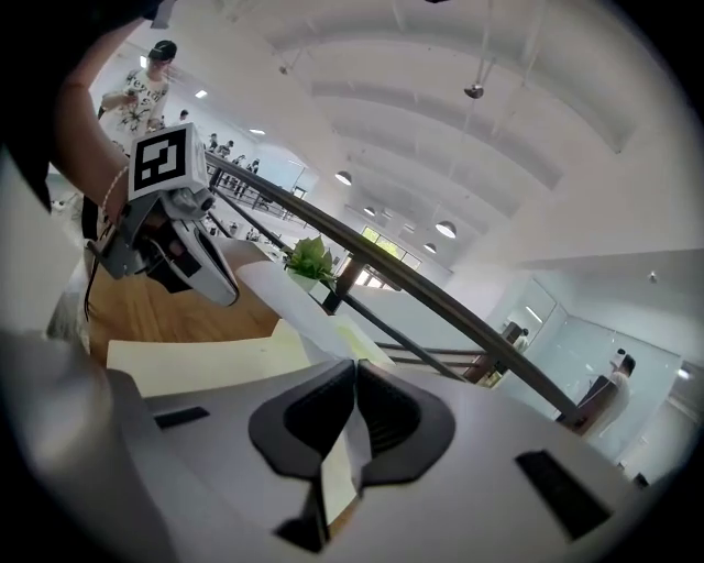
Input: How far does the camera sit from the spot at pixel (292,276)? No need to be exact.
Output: 0.5 metres
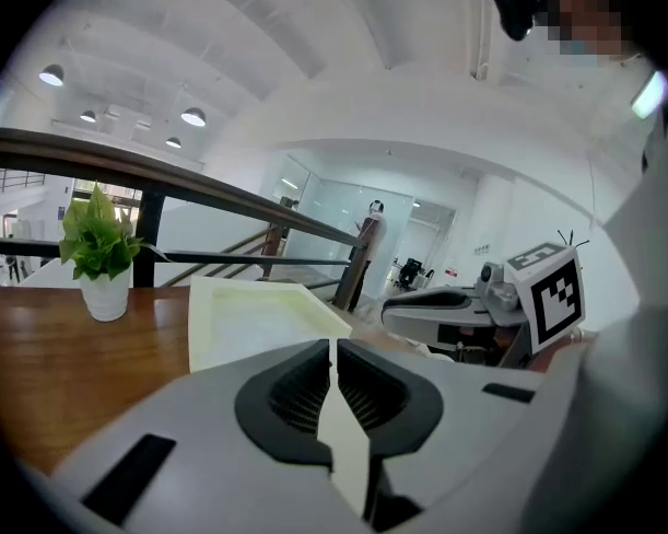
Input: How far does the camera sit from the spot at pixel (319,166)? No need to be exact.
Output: 3.9 metres
